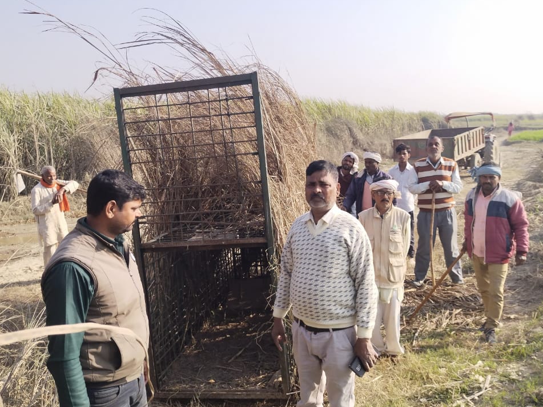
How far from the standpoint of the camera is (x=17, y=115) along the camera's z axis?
42.5 ft

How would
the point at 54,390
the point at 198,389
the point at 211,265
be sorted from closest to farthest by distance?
1. the point at 54,390
2. the point at 198,389
3. the point at 211,265

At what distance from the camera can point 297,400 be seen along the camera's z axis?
3.70 metres

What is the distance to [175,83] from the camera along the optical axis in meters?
3.39

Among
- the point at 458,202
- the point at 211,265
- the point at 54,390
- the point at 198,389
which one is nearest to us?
the point at 54,390

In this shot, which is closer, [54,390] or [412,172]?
[54,390]

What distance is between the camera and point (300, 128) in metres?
4.54

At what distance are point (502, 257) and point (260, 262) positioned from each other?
9.14 ft

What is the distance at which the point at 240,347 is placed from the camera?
4764 millimetres

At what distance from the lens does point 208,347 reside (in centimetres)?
480

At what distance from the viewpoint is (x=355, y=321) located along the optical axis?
2774 millimetres

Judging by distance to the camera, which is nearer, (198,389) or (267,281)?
(198,389)

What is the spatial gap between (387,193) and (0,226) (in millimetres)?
10332

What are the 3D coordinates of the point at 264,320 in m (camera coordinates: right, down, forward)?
(-0.09, 1.37, 5.46)

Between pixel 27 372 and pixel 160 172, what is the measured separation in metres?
1.78

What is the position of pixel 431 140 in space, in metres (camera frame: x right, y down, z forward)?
(2.07, -0.81, 6.03)

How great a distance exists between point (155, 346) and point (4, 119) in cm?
1148

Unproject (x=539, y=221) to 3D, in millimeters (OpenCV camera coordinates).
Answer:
(5172, 350, 9057)

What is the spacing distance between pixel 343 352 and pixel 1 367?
2100mm

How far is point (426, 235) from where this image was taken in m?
5.98

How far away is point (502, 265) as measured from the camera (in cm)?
454

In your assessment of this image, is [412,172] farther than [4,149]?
No

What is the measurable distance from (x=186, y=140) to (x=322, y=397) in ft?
7.63
